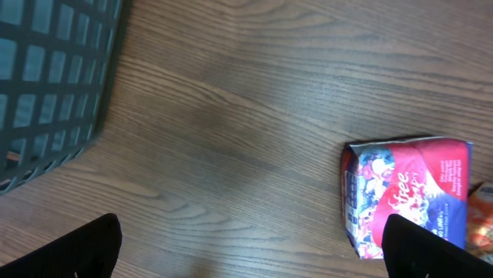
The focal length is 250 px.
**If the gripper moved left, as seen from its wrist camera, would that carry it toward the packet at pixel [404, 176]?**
No.

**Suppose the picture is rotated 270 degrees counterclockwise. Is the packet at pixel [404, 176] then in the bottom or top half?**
Bottom.

